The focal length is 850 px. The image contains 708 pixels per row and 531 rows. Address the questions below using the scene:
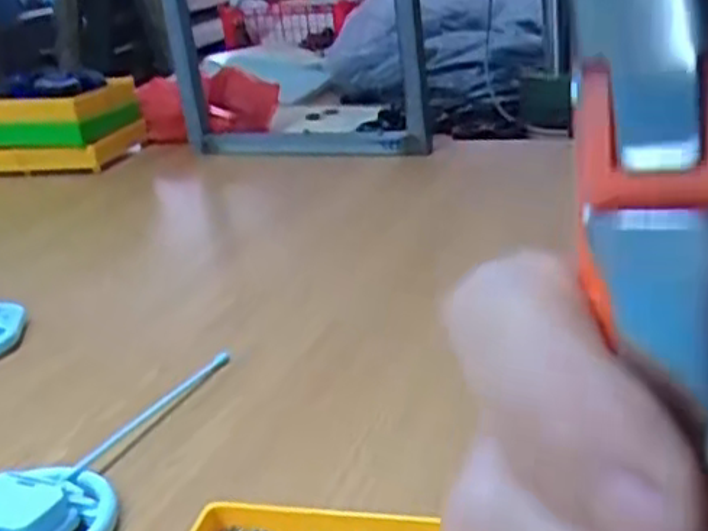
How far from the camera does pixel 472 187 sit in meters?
1.216

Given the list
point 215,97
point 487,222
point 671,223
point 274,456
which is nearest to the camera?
point 671,223

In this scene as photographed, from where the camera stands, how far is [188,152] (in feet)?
4.131

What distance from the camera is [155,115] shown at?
1.365m

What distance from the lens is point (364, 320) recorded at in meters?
1.404

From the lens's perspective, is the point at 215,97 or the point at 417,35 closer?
the point at 417,35

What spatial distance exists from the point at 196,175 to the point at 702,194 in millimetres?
1224

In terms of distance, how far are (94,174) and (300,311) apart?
0.393 meters

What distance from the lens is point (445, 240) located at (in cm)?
129.6

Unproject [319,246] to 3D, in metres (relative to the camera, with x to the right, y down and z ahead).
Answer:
(-0.055, -0.030, 1.343)

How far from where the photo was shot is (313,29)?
86.47 inches

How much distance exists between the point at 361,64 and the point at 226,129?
0.477m

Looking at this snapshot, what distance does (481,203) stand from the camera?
123.3 cm

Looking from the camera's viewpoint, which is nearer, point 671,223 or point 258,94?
point 671,223

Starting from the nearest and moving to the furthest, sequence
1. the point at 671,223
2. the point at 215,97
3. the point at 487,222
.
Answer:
the point at 671,223 < the point at 487,222 < the point at 215,97

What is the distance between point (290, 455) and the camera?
1.613 ft

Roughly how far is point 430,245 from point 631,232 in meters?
1.217

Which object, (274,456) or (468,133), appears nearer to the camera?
(274,456)

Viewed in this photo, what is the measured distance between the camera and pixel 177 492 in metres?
0.498

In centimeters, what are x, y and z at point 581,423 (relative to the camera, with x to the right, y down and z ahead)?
(2.7, 1.8, 9.9)

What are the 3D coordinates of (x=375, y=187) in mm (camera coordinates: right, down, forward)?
(31, -113, 1231)

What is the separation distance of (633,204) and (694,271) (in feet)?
0.036
